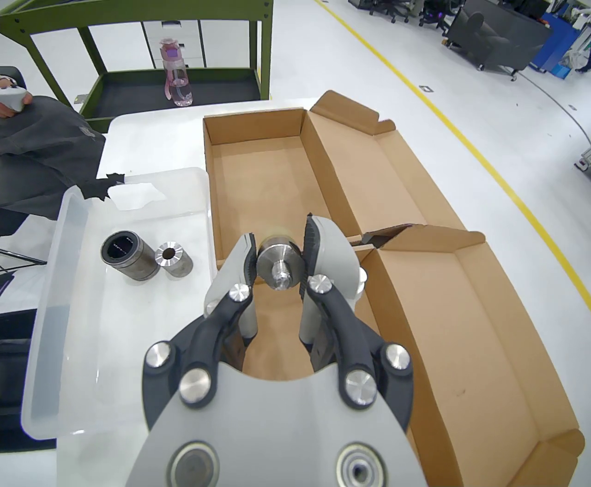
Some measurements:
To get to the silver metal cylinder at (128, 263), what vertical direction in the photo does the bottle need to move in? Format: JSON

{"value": "down"}

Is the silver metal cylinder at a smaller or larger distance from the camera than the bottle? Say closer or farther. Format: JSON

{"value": "closer"}

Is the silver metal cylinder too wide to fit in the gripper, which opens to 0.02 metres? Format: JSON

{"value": true}

